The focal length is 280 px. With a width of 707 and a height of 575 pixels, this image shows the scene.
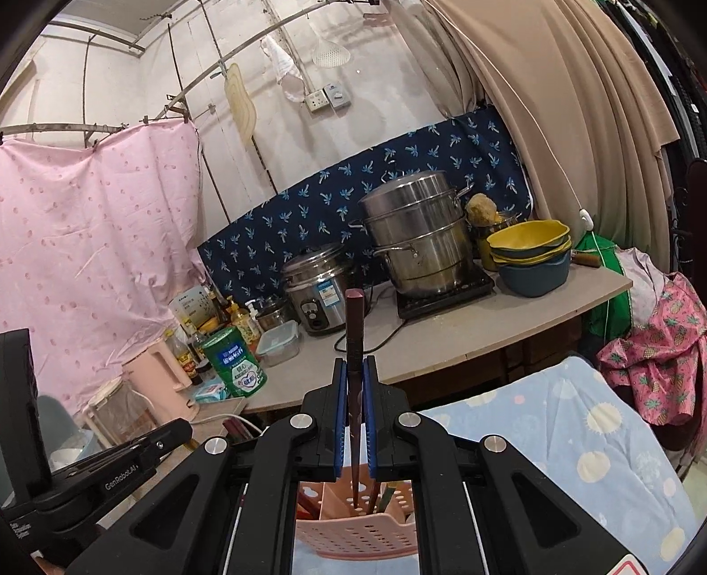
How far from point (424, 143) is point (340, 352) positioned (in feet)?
2.639

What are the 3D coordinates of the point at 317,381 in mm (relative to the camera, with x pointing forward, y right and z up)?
(662, -91, -233)

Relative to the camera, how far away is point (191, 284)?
1.145 m

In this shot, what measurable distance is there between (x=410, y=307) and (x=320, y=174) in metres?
0.626

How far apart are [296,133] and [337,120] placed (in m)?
0.189

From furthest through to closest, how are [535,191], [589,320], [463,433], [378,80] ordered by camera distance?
[378,80], [535,191], [589,320], [463,433]

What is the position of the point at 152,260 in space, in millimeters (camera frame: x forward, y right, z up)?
(907, -817, 118)

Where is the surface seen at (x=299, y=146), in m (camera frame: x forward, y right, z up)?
(1.089, -0.237, 0.620)

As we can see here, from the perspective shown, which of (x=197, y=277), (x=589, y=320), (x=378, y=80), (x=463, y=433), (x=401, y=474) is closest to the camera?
(x=401, y=474)

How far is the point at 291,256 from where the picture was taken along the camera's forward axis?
114.1 cm

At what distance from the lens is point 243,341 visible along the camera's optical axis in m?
0.727

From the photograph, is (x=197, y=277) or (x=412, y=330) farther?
(x=197, y=277)

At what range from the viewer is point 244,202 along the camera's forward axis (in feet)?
3.905

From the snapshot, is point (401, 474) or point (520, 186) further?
point (520, 186)

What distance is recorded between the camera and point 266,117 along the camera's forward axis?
1.055 m

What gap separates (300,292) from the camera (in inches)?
33.99

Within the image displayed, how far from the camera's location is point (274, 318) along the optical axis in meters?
1.067

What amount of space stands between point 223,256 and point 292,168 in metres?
0.510

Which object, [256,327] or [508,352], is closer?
[508,352]

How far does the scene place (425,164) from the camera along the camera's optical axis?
952 mm

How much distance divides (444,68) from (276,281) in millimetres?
1175

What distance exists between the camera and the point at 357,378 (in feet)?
0.362

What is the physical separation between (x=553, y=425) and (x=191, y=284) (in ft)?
4.506
